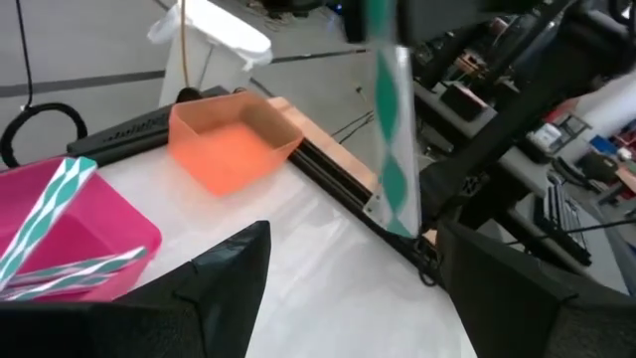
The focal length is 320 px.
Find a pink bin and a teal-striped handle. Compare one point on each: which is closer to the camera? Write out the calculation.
Pink bin: at (100, 229), depth ≈ 31.5 cm
Teal-striped handle: at (76, 169), depth ≈ 27.7 cm
Depths: 27.7 < 31.5
Closer: teal-striped handle
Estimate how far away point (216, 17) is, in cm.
150.9
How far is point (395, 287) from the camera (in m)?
0.49
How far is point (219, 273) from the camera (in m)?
0.07
